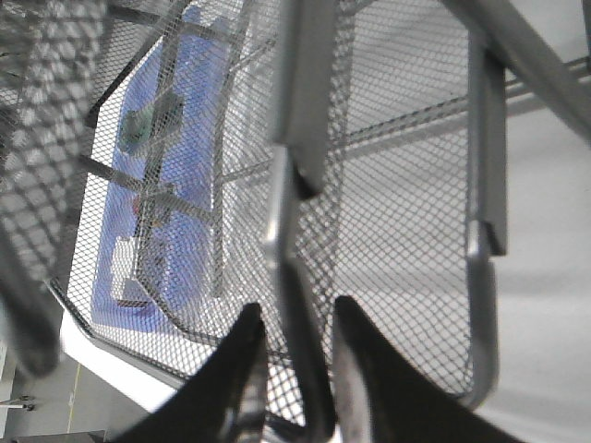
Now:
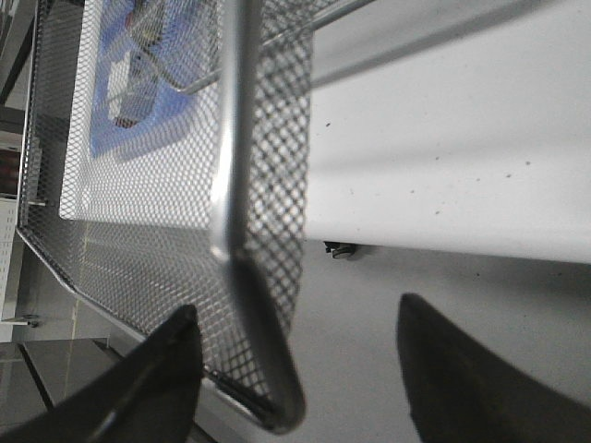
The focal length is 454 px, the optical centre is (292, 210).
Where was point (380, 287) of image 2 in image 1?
hidden
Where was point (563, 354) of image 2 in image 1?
out of view
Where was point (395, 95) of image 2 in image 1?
hidden
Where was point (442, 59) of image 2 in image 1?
hidden
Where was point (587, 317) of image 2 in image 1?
out of view
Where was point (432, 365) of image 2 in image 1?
on the gripper
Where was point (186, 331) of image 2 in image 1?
on the gripper
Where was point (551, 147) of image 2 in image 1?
out of view
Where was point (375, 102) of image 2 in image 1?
hidden
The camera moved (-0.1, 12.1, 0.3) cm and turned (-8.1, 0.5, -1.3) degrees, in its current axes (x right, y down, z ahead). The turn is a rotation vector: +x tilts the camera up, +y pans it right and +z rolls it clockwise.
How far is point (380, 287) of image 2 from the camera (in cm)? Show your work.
Match in image 1: hidden, so can't triangulate
Depth by eye ≈ 122.7 cm
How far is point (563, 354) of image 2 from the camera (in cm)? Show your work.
Match in image 1: out of view, so can't triangulate
Depth by eye ≈ 83.7 cm
